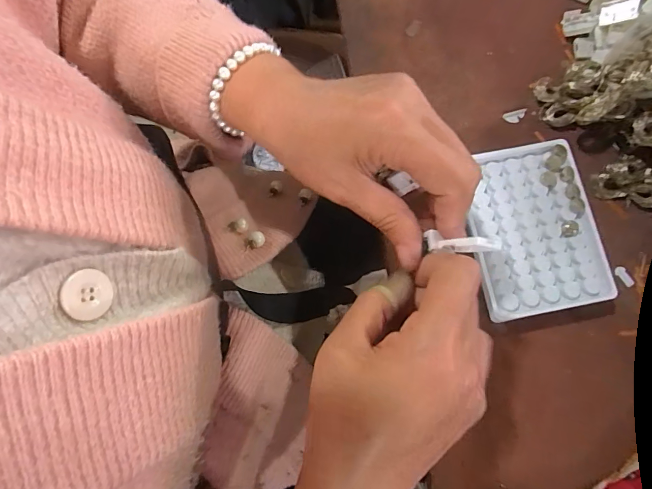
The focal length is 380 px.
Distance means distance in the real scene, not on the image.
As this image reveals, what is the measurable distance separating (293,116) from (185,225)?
0.102 meters

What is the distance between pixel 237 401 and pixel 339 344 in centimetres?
17.3

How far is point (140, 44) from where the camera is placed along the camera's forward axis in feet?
0.787

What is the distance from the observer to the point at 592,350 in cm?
31.1

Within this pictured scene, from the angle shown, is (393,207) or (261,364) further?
(261,364)

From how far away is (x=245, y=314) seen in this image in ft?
1.098

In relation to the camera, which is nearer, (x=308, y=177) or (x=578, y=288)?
(x=308, y=177)

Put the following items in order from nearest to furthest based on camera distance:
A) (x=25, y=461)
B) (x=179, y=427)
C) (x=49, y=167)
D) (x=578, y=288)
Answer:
1. (x=25, y=461)
2. (x=49, y=167)
3. (x=179, y=427)
4. (x=578, y=288)

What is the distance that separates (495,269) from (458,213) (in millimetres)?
124

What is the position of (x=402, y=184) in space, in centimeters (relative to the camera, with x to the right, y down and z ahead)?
(4.3, -3.4, 21.7)

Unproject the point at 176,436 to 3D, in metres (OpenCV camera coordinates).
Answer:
(-0.078, 0.100, 0.200)

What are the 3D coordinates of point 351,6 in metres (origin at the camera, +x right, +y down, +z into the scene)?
(0.025, -0.232, 0.374)

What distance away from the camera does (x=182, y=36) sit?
9.18 inches

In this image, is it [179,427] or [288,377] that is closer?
[179,427]

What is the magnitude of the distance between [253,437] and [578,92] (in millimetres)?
413

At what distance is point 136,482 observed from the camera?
0.182 metres

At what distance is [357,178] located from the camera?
8.02 inches

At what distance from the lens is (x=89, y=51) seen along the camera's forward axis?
0.254m

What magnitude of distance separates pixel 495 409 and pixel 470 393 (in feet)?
0.508

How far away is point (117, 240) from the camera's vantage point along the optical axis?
196mm

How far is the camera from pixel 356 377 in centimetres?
17.8

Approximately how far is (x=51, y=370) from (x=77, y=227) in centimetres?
6.3

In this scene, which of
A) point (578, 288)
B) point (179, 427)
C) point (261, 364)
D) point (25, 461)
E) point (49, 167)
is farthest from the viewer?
point (261, 364)
